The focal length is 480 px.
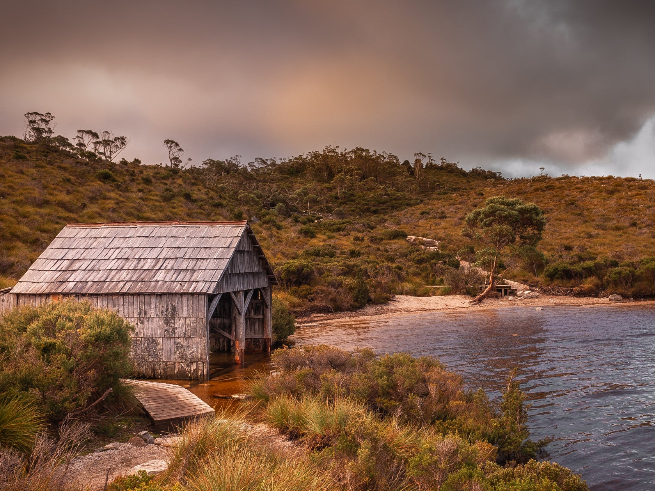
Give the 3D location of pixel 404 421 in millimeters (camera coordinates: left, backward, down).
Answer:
(-1532, -9085, 3453)

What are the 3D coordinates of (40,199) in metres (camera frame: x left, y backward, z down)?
(22.10, -40.84, -3.46)

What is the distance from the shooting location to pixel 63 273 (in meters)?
15.9

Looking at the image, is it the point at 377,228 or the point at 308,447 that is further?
the point at 377,228

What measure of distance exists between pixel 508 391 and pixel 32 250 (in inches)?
1228

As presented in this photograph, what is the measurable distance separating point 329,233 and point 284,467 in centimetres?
4748

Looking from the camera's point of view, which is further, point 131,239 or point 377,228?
point 377,228

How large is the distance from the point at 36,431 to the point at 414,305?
2513cm

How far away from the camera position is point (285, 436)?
8.62 metres

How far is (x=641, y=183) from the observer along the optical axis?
2520 inches

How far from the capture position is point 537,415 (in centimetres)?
1018

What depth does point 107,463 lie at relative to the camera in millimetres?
7318

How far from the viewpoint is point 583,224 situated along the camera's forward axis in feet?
163

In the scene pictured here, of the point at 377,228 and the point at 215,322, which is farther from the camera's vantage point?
the point at 377,228

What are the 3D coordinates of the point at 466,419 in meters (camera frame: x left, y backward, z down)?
(-2.66, -8.69, 3.32)

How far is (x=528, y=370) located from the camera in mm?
14020

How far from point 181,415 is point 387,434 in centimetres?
430

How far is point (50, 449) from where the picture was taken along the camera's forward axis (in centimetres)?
704

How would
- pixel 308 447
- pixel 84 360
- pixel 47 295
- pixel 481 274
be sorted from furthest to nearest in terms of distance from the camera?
pixel 481 274, pixel 47 295, pixel 84 360, pixel 308 447

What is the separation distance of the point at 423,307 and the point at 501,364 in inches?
587

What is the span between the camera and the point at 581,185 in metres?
68.6

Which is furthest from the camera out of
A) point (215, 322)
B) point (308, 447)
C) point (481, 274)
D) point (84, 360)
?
point (481, 274)

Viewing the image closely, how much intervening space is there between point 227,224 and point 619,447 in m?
13.1
